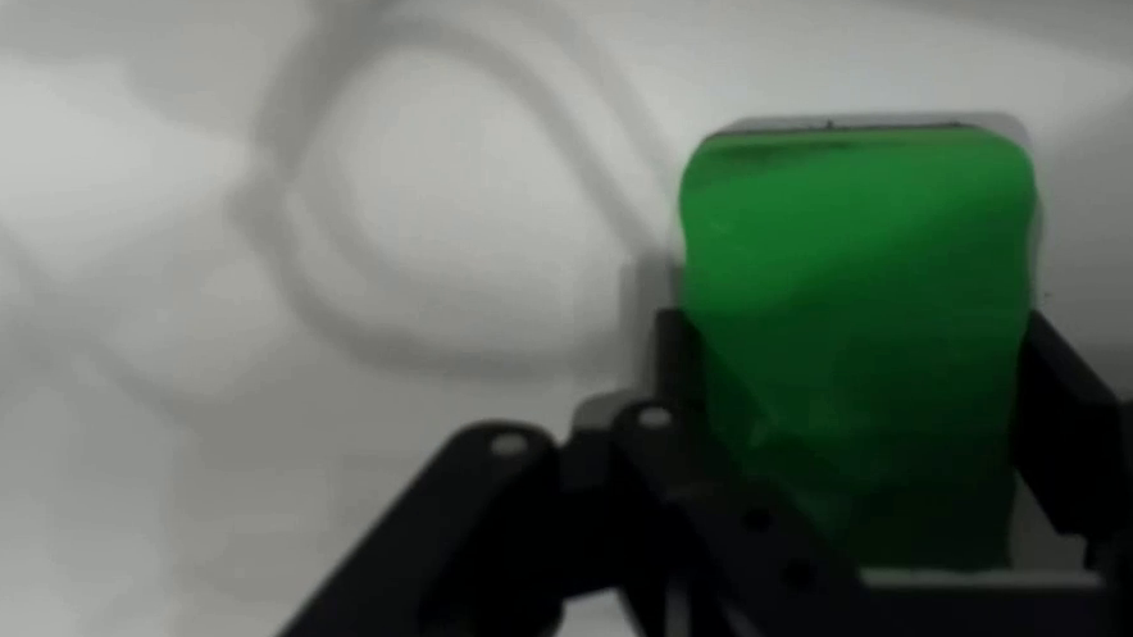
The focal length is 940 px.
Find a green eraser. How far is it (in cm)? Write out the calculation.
Location: (855, 226)
Endpoints: (700, 335), (1017, 349)
Apparent size = sqrt((1017 - 700)**2 + (349 - 335)**2) = 317 px
Actual size ~ 5.1 cm
Distance from the camera = focal length * actual size / apparent size = 940 * 5.1 / 317 = 15.1 cm
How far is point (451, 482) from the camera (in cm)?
10.9
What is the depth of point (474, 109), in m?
0.172
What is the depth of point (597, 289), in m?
0.178
